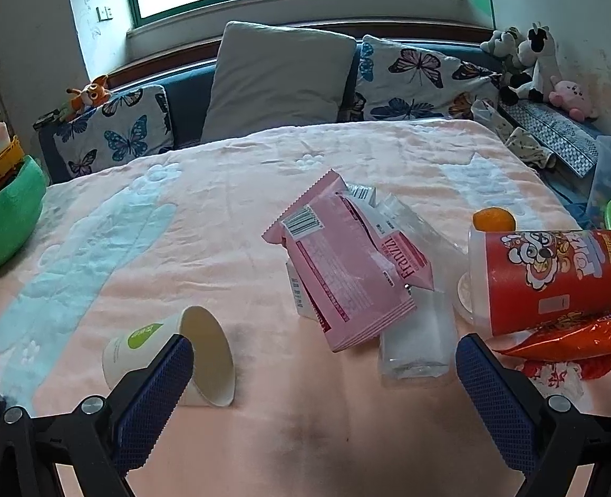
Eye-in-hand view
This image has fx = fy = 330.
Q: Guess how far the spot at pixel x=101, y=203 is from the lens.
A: 462 millimetres.
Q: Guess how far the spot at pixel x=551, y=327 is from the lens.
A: 157 millimetres.
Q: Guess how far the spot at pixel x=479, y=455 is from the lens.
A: 157 millimetres.
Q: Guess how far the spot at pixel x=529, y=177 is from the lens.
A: 368 millimetres.
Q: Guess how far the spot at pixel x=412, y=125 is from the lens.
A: 525 millimetres.
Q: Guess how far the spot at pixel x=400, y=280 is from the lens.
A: 188 millimetres.
